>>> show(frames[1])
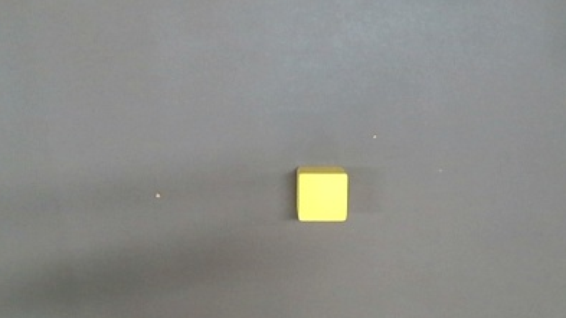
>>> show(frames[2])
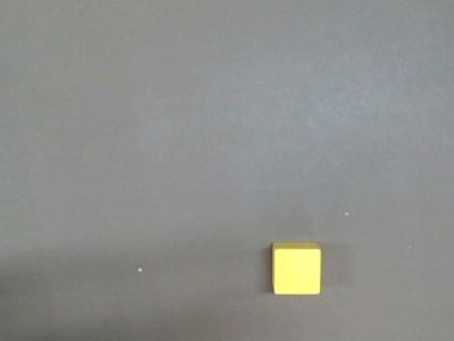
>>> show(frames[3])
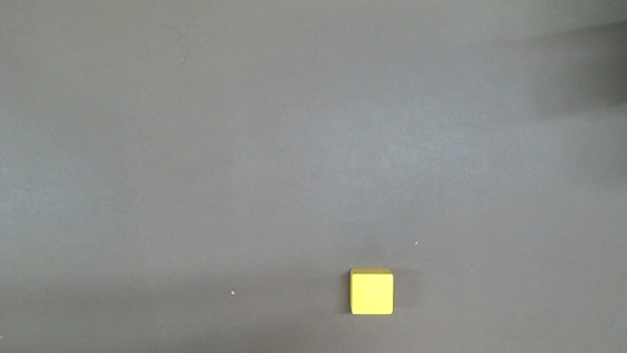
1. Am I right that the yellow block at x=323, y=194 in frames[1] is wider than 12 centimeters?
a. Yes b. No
b
